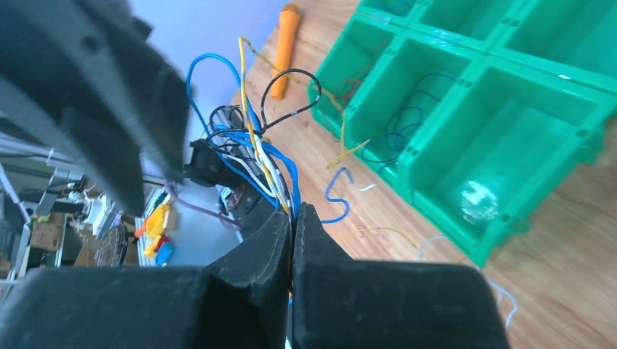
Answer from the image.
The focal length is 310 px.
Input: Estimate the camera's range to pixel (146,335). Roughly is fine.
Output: Around 3 centimeters.
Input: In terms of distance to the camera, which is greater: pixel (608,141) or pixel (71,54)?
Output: Pixel (608,141).
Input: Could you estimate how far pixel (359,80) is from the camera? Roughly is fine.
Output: Around 54 centimeters.
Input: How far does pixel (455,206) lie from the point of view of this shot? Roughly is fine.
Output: Around 38 centimeters.
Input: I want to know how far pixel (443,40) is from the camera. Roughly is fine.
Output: Around 36 centimeters.
